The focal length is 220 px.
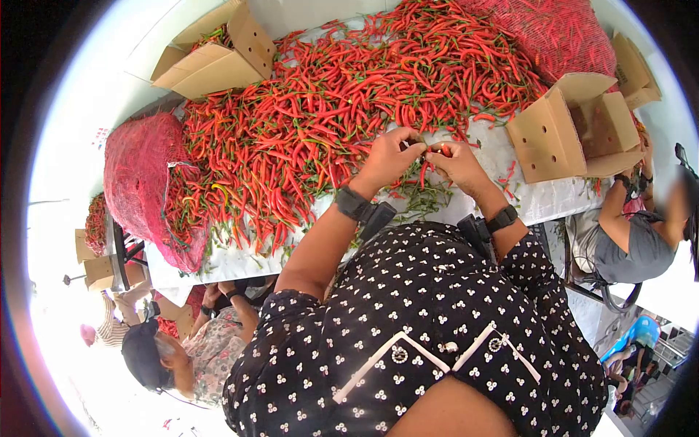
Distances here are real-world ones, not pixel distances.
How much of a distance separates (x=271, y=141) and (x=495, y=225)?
0.478m

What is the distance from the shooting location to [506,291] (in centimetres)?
19.2

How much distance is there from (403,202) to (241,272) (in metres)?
0.443

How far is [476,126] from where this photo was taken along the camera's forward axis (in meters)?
0.439

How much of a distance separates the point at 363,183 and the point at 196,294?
3.670 ft

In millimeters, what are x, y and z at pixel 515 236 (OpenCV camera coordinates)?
(223, 8, 289)

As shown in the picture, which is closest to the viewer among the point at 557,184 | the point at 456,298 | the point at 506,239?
the point at 456,298

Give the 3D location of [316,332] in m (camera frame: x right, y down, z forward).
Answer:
(-0.047, 0.089, 0.179)

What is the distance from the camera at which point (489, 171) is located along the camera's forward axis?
0.448 m

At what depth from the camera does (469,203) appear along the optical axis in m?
0.445

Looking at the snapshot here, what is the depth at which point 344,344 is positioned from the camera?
0.167m

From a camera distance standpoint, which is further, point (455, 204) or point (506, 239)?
point (455, 204)

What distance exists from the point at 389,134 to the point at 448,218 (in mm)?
223

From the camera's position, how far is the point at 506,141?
0.438 metres

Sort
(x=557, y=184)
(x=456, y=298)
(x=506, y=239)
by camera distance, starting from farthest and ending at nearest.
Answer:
1. (x=557, y=184)
2. (x=506, y=239)
3. (x=456, y=298)

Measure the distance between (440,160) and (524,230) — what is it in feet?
0.585

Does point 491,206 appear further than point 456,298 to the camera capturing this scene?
Yes

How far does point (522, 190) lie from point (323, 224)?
45.6 centimetres

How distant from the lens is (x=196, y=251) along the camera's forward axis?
527 millimetres

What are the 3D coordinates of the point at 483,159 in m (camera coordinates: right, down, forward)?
(0.260, -0.164, 0.442)

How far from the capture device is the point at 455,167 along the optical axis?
331 millimetres

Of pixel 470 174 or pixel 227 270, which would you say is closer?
pixel 470 174

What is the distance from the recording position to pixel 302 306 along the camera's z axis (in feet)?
0.787
